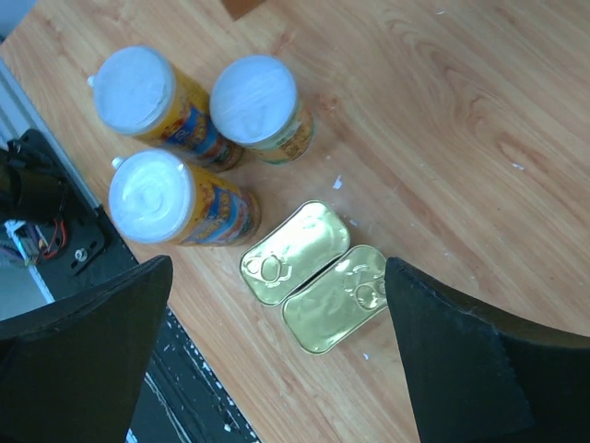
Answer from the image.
What depth would a depth sensor at the camera report for pixel (565, 41)? In cm, please. No need to be exact. Answer in a sentence.

The distance between the camera and pixel (565, 41) comes out to 31 cm.

What depth would a depth sensor at the camera report for pixel (363, 142)? In cm, please. No need to be exact. Answer in a sentence.

As far as I can tell, pixel (363, 142) is 35 cm from the camera.

Please estimate how far pixel (565, 41) lies from pixel (191, 422). In cm, please. No need to be exact. Answer in a sentence.

The real-world distance between pixel (565, 41) and pixel (191, 422) is approximately 51 cm.

